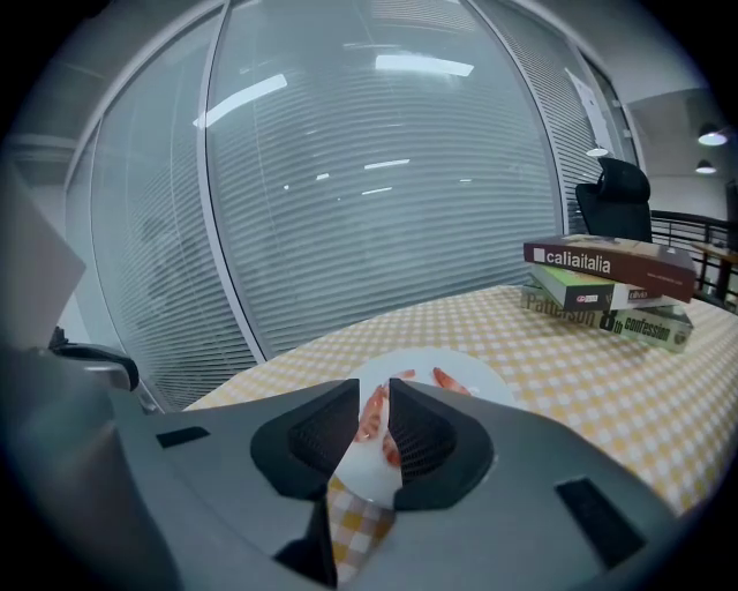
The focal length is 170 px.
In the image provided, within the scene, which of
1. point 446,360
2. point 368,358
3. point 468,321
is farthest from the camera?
point 468,321

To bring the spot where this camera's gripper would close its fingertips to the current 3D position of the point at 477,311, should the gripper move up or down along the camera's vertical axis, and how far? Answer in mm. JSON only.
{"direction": "up", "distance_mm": 27}

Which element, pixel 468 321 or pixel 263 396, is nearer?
pixel 263 396

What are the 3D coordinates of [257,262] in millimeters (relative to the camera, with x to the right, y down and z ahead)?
(-290, -84, 403)

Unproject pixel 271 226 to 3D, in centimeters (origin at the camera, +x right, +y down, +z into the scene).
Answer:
(-24.3, -16.8, 38.1)

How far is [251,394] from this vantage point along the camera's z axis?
0.185 metres

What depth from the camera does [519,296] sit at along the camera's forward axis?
26.0 cm

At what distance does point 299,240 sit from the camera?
39.6 cm

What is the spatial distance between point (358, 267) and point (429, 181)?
277 millimetres

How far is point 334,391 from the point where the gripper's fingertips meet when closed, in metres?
0.023

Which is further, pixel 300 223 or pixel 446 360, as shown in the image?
pixel 300 223

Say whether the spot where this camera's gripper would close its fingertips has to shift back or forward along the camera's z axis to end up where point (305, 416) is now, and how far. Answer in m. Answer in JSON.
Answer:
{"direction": "back", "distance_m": 0.044}

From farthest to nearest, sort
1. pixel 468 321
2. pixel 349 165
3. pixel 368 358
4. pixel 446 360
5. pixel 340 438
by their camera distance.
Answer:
pixel 349 165
pixel 468 321
pixel 368 358
pixel 446 360
pixel 340 438

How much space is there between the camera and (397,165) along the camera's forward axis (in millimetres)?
357

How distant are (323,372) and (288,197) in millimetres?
391

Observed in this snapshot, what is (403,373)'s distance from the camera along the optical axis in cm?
16.9

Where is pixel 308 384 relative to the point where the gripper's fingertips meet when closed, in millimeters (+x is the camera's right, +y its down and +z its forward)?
(-67, 56, 84)

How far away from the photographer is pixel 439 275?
438 millimetres

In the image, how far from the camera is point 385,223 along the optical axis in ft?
1.299

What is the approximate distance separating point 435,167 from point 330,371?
486 millimetres

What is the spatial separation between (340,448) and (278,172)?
0.508m

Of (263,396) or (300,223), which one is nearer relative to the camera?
(263,396)

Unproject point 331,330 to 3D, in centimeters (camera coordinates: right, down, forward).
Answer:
(-10.5, 9.8, 46.7)

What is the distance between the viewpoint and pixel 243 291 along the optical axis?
419 mm

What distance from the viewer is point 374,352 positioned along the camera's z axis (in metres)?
0.227

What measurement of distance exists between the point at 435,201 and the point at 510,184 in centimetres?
26.0

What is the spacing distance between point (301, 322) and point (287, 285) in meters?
0.107
